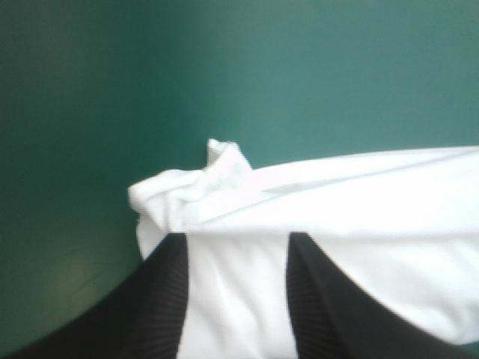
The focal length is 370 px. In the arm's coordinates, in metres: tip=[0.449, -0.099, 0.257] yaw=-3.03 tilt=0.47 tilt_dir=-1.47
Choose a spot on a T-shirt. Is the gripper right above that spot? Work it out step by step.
T-shirt: pixel (337, 202)
Spot straight below the gripper: (237, 225)
Offset right in the picture ≈ 0.077 m
Offset up in the picture ≈ 0.016 m
Picture right, in the arm's axes = (cos(yaw), sin(yaw)) = (cos(-3.03), sin(-3.03)) = (-0.994, -0.111)
Picture up, in the arm's axes = (-sin(yaw), cos(yaw)) = (0.111, -0.994)
Move = offset right × picture right + offset up × picture up = 0.077 × (-0.994, -0.111) + 0.016 × (0.111, -0.994) = (-0.075, -0.024) m
Goal = tip + move = (0.449, -0.099) + (-0.075, -0.024) = (0.374, -0.123) m
Length of the move = √((-0.075)² + (-0.024)²) = 0.079 m
Lined up (within 0.02 m)? 0.079 ≥ 0.02, so no
